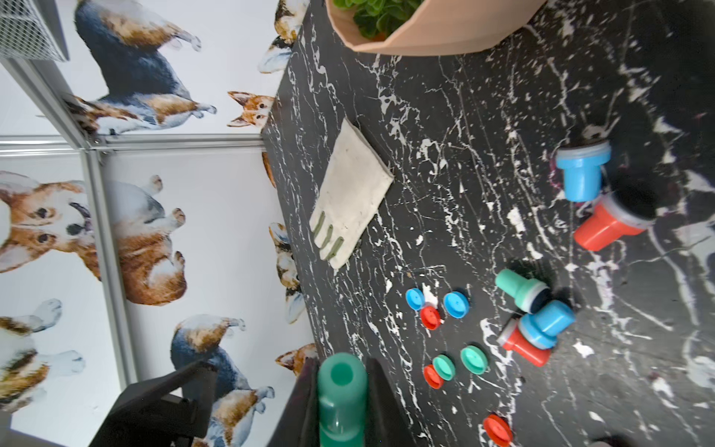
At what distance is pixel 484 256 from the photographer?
9.80 inches

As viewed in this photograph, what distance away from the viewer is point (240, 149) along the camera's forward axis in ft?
2.509

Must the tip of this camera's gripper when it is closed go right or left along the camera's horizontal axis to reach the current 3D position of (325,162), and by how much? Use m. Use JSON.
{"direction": "left", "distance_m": 0.044}

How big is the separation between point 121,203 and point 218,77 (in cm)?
36.6

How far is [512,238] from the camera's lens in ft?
0.737

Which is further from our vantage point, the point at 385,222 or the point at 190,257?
the point at 190,257

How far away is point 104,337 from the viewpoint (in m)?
0.533

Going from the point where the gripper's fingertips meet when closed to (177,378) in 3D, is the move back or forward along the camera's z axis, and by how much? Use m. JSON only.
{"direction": "forward", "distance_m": 0.068}

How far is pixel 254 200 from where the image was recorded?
0.758 metres

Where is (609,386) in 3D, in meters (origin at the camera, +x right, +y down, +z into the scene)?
(0.195, 0.111, 0.185)

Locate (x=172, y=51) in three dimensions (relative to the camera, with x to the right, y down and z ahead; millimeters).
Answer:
(-316, -297, 452)

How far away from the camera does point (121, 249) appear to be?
1.915ft

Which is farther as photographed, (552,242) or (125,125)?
(125,125)

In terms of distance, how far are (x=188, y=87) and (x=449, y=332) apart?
0.657 m

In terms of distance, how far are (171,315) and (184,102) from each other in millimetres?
470

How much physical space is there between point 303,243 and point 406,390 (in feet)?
1.316

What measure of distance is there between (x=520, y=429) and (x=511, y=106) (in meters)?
0.288

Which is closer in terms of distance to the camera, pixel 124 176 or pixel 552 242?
pixel 552 242

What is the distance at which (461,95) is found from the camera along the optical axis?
241mm

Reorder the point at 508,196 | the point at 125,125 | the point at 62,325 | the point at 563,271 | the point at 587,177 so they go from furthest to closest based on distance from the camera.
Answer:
the point at 125,125
the point at 62,325
the point at 508,196
the point at 563,271
the point at 587,177

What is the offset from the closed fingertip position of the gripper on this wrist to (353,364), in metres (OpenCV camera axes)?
(0.002, -0.007, -0.011)

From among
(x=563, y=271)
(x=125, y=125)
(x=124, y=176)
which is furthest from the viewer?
(x=124, y=176)

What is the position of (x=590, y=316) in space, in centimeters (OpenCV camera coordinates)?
(18.3, 6.3, 18.7)

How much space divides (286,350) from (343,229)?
17.86 inches

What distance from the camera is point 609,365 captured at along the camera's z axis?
18.3 centimetres

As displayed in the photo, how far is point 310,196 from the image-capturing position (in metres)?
0.579

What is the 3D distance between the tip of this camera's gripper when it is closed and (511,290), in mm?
184
